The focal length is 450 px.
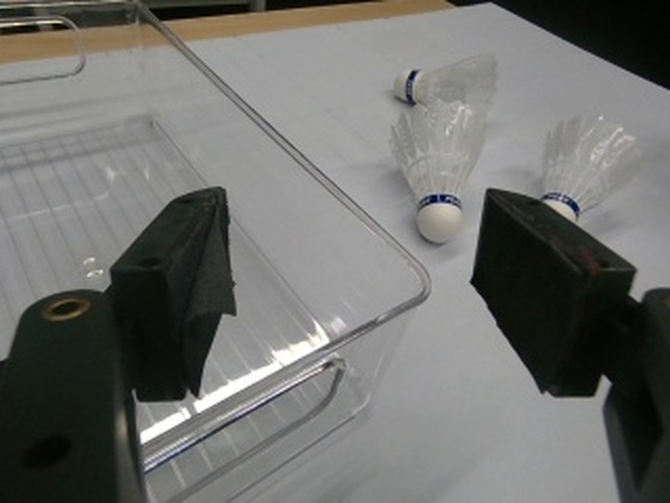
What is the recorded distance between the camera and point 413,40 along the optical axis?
1.615 feet

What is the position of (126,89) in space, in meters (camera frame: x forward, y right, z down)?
(0.312, -0.145, -0.113)

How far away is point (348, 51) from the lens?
45.0cm

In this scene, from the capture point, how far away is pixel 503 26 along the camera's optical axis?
0.570m

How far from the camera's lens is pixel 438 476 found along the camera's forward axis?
0.570 ft

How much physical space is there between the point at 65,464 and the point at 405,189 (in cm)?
27.4

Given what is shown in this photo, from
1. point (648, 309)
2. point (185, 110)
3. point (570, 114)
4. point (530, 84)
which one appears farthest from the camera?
point (530, 84)

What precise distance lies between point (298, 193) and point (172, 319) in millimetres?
117

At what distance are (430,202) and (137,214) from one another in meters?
0.164

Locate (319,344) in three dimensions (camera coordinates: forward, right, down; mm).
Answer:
(206, -7, 43)

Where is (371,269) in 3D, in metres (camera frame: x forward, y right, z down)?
(0.163, 0.013, 0.006)

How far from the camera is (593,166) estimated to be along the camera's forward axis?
0.281m

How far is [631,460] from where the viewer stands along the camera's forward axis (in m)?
0.065

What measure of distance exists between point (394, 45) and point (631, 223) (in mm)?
295

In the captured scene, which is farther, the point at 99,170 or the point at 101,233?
the point at 99,170

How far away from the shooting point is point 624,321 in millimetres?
77

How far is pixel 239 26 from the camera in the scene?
1.600 feet

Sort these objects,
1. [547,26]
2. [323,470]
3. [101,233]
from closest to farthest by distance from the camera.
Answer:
[323,470] < [101,233] < [547,26]

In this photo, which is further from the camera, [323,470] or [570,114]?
[570,114]

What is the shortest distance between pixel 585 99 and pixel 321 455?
1.455 feet

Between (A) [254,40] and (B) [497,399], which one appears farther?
(A) [254,40]

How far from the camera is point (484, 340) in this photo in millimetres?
224

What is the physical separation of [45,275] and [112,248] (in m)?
0.032
